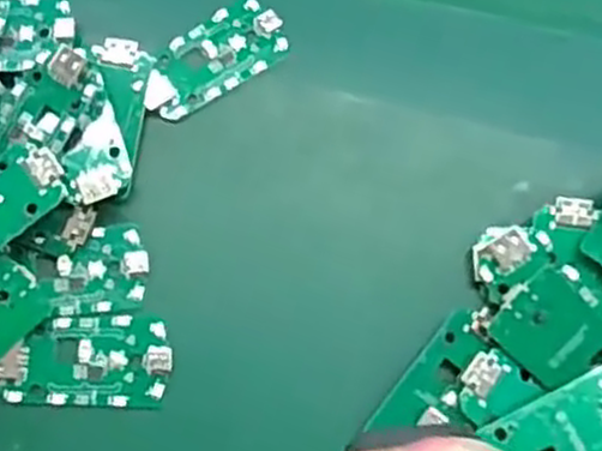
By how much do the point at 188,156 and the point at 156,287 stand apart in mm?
52

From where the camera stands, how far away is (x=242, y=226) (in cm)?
32.8

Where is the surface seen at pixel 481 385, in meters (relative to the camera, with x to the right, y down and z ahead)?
(0.062, 0.054, 0.313)

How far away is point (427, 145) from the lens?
0.34 metres

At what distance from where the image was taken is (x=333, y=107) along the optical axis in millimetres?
344

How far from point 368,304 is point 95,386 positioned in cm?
10.3

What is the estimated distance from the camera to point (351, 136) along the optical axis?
341mm

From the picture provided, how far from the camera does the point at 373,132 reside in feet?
1.12

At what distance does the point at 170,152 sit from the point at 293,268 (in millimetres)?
65

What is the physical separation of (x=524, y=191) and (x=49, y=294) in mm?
184

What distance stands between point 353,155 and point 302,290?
0.06 m

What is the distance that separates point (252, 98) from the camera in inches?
13.45

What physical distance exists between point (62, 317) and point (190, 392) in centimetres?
5.4

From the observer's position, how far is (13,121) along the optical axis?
1.044 ft

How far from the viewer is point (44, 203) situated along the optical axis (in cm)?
30.4

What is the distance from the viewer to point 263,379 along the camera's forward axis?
1.027 ft

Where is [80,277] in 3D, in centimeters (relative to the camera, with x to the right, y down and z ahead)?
(-8.2, 1.9, 31.9)

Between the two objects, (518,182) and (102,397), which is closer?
(102,397)

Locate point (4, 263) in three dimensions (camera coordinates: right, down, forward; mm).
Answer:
(-108, 14, 309)
